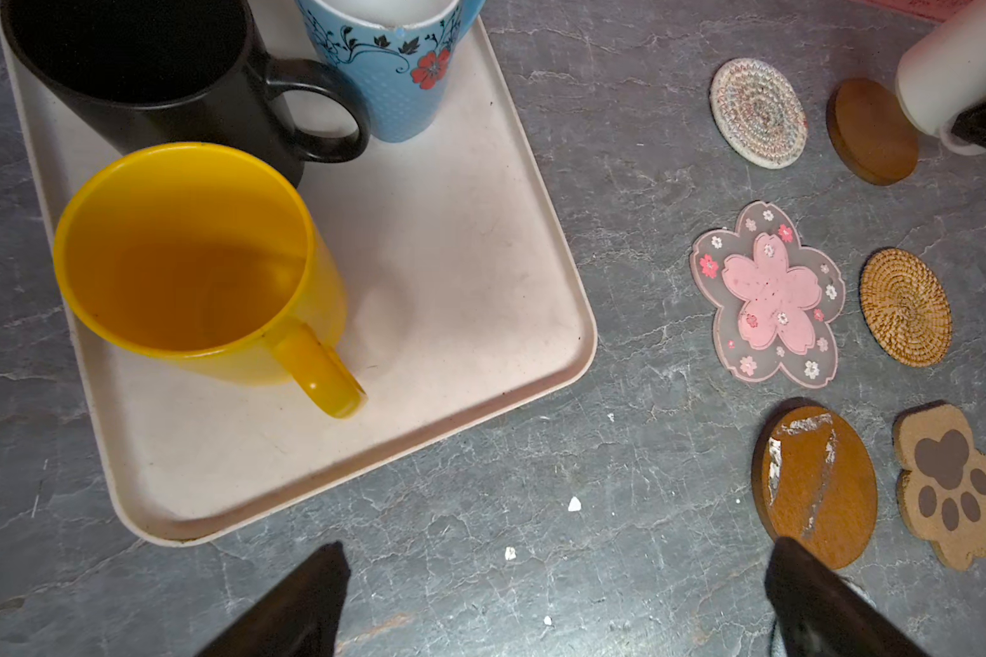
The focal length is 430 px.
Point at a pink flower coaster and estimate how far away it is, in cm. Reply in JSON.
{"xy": [771, 282], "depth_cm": 36.5}
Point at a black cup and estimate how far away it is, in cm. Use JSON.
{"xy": [127, 19], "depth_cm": 19.8}
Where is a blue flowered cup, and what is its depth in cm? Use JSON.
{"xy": [390, 7], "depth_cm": 23.2}
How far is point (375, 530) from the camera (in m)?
0.245
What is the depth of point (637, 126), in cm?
36.3
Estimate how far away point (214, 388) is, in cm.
23.5
